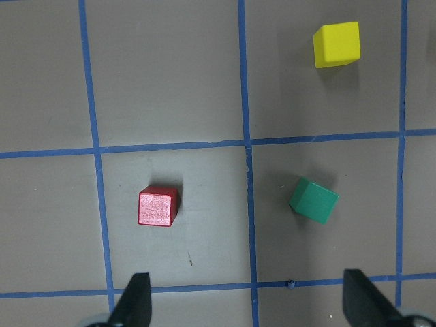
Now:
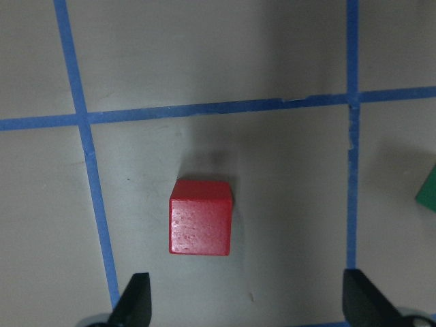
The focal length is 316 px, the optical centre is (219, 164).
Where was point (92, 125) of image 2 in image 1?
[101, 154]
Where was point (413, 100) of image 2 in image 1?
[281, 144]
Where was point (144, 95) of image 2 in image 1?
[131, 138]
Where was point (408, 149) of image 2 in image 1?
[281, 172]
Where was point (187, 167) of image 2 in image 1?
[153, 179]
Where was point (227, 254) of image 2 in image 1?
[170, 226]
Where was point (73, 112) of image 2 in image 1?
[92, 146]
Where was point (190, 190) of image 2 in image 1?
[152, 190]
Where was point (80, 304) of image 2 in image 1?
[85, 264]
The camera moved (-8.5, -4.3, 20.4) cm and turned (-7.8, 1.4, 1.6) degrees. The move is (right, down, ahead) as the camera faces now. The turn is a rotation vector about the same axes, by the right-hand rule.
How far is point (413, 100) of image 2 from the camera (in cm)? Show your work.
In image 1: (281, 144)
Lens distortion: small
Without the rotation = (281, 144) rotated by (7.8, -1.4, -1.6) degrees = (273, 99)
Disparity in x = 273 − 413 = -140 px
Pixels from centre = 273 − 219 = 54 px
Depth = (focal length × move right − pixels from centre × move ahead) / disparity = (316 × (-8.5) − 54 × 20.4) / (-140) = (-2686 − 1101.6) / (-140) = -3787.6 / (-140) = 27.1 cm
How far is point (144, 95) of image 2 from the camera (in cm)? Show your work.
In image 1: (131, 138)
Lens distortion: small
Without the rotation = (131, 138) rotated by (7.8, -1.4, -1.6) degrees = (119, 96)
Disparity in x = 119 − 144 = -25 px
Pixels from centre = 119 − 219 = -100 px
Depth = (focal length × move right − pixels from centre × move ahead) / disparity = (316 × (-8.5) − (-100) × 20.4) / (-25) = (-2686 − (-2040)) / (-25) = -646 / (-25) = 25.8 cm
